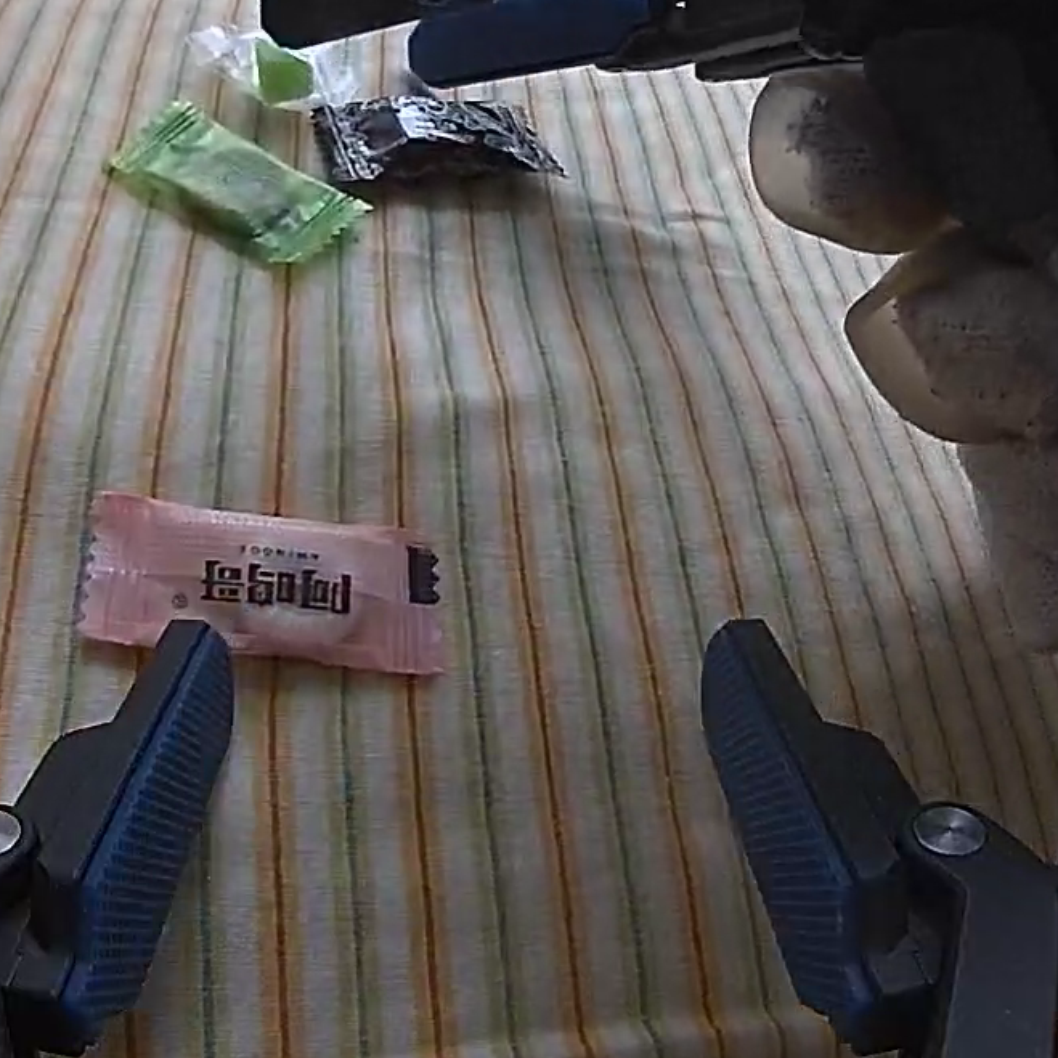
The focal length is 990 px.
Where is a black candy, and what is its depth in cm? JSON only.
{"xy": [429, 140], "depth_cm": 19.6}
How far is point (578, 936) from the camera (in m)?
0.11
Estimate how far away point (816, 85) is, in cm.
13.9
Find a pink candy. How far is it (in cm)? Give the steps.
Pixel: (260, 601)
Edge pixels: (82, 563), (438, 612)
Size in pixels = √((438 − 82)² + (612 − 563)²) = 359 px
True size ≈ 5.0 cm
Distance from the camera = focal length × true size / size in pixels = 990 × 5.0 / 359 = 13.8 cm
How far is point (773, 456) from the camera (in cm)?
17.9
